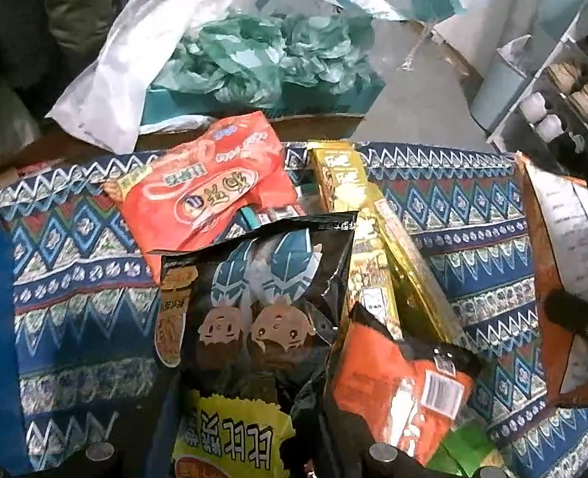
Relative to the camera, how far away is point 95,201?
27.4 cm

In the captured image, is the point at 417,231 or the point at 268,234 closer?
the point at 268,234

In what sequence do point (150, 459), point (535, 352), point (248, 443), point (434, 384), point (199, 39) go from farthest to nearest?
point (199, 39), point (535, 352), point (434, 384), point (248, 443), point (150, 459)

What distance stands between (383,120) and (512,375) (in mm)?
921

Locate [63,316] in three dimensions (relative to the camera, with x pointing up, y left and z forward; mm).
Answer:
(-52, 162, 228)

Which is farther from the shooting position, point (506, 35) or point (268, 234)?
point (506, 35)

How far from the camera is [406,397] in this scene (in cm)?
19.0

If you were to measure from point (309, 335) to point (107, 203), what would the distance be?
242 mm

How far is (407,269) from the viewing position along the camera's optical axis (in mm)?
311

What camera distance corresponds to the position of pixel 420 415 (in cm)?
18.6

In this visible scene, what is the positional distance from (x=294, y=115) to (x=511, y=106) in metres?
1.02

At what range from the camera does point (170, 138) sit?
42.7cm

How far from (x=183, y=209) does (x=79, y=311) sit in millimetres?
106

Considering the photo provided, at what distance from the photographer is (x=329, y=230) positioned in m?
0.10

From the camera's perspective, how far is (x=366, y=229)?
11.52 inches

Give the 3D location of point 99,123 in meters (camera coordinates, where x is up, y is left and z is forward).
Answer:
(0.143, 0.222, 0.390)

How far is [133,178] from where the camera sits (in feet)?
0.90

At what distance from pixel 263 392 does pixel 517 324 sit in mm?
377

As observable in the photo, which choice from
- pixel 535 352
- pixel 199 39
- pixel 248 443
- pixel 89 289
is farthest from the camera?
pixel 199 39

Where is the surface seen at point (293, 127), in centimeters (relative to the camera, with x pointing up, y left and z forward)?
(15.6, -0.2, 51.8)

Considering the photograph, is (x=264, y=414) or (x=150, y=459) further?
(x=264, y=414)

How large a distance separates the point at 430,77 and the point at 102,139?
1364mm

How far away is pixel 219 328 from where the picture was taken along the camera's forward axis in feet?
0.36
